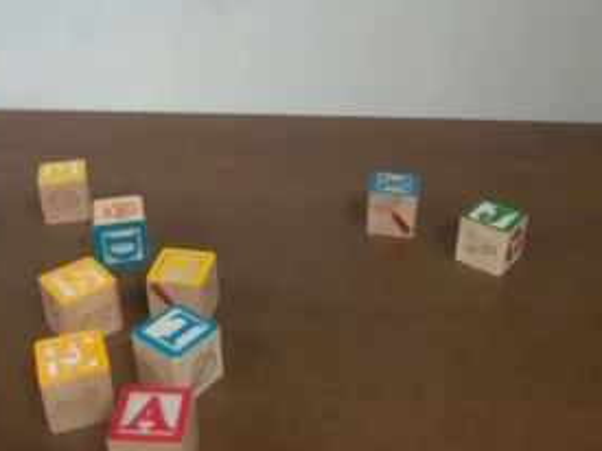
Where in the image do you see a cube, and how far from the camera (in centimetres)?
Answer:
(154,443), 28.0 centimetres
